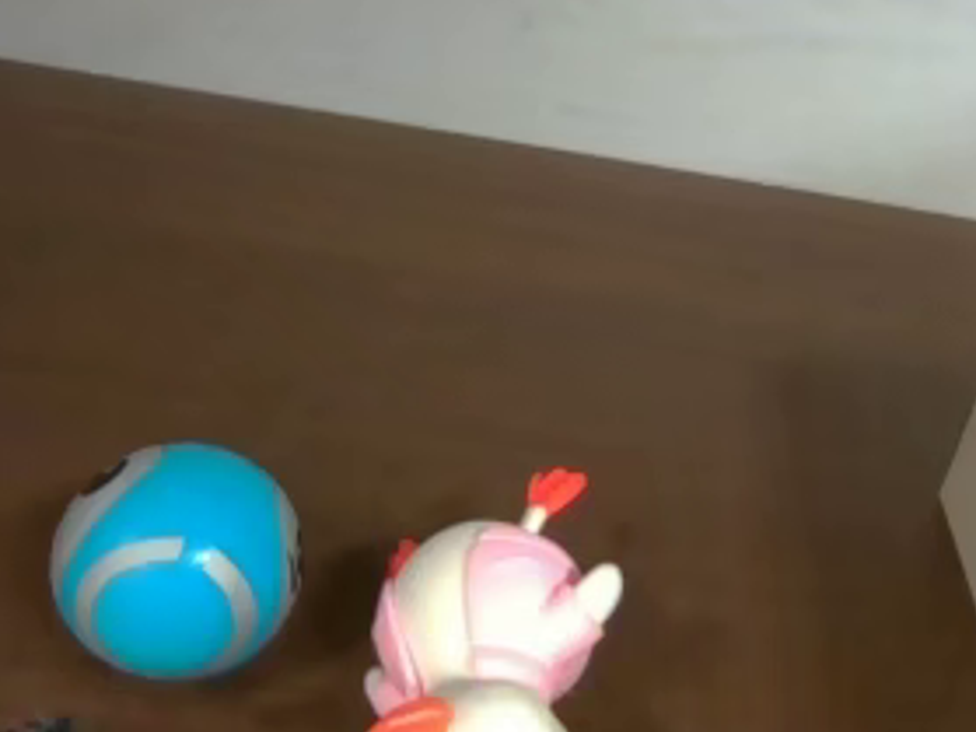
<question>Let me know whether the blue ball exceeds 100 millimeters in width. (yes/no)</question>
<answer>No</answer>
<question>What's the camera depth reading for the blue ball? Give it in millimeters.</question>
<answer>Approximately 265 millimeters</answer>
